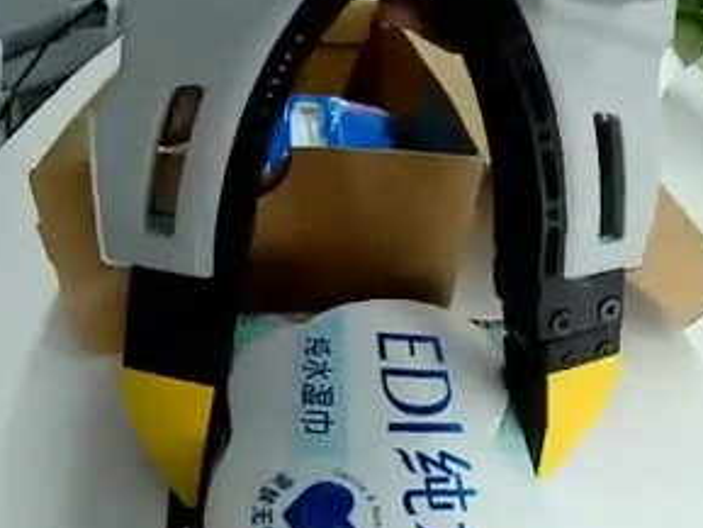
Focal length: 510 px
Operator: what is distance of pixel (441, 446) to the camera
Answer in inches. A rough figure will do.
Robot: Approx. 4 in.
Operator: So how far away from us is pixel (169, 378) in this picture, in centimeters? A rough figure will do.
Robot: Approx. 10 cm.
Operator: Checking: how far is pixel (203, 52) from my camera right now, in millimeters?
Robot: Approx. 78 mm.
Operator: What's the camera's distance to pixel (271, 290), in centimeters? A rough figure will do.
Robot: Approx. 19 cm.
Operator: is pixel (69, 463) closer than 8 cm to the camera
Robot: No.
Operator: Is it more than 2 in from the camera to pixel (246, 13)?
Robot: Yes.
